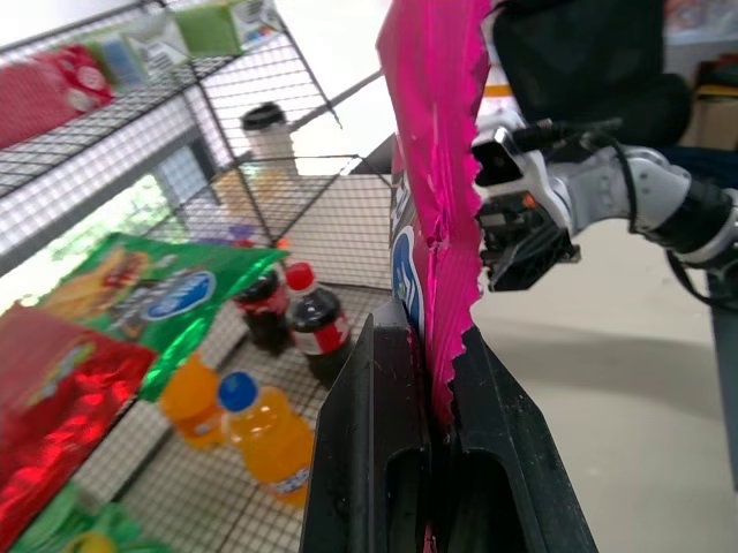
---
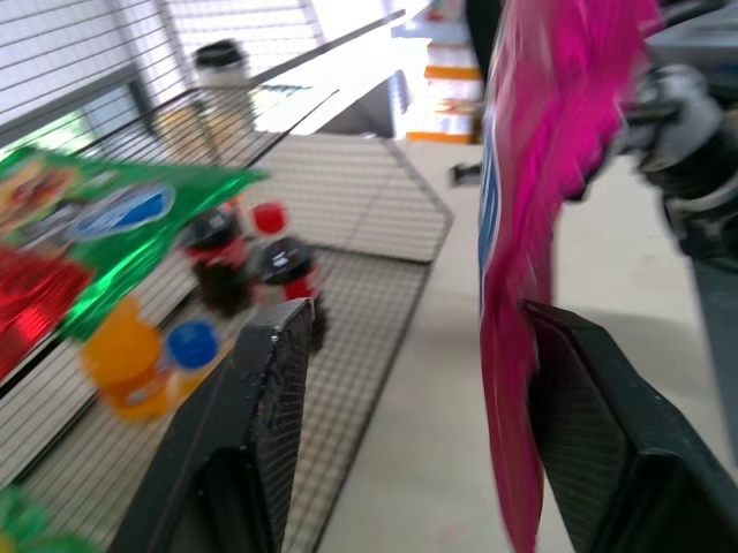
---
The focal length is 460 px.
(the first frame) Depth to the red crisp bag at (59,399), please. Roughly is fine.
Around 25 cm.
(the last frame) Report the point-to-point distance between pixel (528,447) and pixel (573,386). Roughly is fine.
Around 2 cm.
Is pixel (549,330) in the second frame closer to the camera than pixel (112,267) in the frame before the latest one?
Yes.
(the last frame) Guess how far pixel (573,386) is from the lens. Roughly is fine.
Around 7 cm.
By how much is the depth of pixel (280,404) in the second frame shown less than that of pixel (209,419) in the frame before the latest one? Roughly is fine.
38 cm.
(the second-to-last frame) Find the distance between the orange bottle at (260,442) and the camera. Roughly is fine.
Around 35 cm.
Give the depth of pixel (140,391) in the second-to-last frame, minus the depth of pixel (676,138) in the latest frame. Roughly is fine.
-4 cm.
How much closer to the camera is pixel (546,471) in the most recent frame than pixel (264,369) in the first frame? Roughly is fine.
47 cm.
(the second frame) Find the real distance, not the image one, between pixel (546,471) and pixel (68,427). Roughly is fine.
Around 43 cm.
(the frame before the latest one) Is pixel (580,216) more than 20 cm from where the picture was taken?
Yes.
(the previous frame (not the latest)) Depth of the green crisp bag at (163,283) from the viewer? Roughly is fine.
Around 34 cm.
